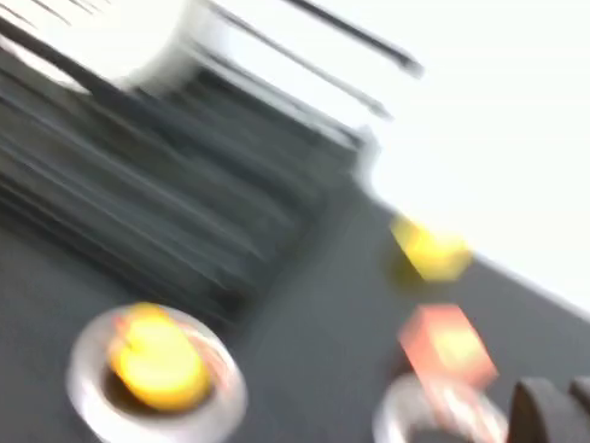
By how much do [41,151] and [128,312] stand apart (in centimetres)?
16.3

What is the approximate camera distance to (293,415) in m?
0.506

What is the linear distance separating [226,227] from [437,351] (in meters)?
0.198

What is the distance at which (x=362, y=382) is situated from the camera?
559 mm

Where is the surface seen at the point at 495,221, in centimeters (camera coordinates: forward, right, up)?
(75.4, 20.3, 0.0)

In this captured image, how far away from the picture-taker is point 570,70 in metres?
0.651

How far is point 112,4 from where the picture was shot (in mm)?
661

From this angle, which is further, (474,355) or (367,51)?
(367,51)

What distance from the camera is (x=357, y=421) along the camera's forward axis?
0.527 m

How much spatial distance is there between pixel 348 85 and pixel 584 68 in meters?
0.224

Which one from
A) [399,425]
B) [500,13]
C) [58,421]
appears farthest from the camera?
[500,13]

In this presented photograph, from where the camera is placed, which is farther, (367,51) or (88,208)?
(367,51)

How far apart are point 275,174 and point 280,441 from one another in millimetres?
289

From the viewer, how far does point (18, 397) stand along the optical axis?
43.1 centimetres

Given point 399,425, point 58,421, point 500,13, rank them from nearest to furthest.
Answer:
point 58,421, point 399,425, point 500,13

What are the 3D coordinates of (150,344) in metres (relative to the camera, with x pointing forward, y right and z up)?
(0.468, -0.093, -0.079)

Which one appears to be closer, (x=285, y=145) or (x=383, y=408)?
(x=383, y=408)

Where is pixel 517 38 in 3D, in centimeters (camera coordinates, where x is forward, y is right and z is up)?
(65.3, 19.3, 16.0)

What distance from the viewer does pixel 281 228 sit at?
0.645m

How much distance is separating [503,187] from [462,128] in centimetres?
7.3

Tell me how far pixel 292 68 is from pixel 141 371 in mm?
426

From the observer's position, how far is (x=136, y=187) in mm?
601

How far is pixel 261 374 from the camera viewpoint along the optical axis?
0.522 metres
